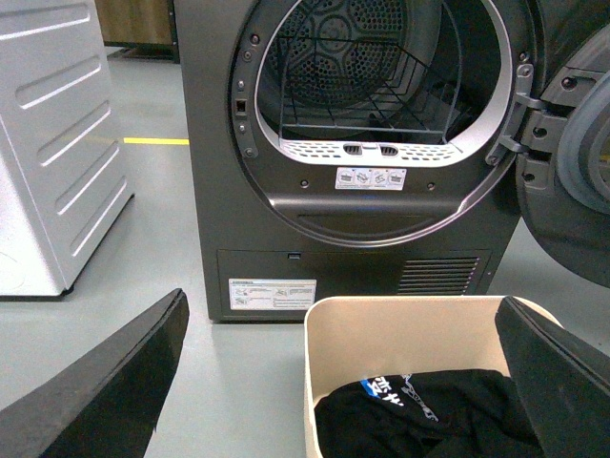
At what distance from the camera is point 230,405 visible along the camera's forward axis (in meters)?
0.629

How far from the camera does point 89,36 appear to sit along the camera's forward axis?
88.5cm

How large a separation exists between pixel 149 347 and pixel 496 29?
612 millimetres

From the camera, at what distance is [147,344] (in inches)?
3.04

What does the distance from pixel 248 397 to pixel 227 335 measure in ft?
0.495

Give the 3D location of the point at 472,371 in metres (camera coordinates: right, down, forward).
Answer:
(0.273, 0.222, 0.614)

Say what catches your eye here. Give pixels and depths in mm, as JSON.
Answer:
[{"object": "white appliance", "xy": [48, 172], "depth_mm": 742}]

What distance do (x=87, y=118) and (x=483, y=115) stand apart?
0.861 metres

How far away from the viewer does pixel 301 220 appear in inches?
25.57

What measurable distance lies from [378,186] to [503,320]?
0.552 m

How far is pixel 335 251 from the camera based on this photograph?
0.687m

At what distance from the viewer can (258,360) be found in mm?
708

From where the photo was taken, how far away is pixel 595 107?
50.0 cm

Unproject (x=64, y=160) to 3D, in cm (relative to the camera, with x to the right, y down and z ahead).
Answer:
(-50.9, -15.7, 79.9)

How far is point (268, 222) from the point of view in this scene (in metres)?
0.645

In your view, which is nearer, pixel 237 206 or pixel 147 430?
pixel 147 430

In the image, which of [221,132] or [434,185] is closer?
[221,132]

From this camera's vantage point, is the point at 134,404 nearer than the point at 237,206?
Yes
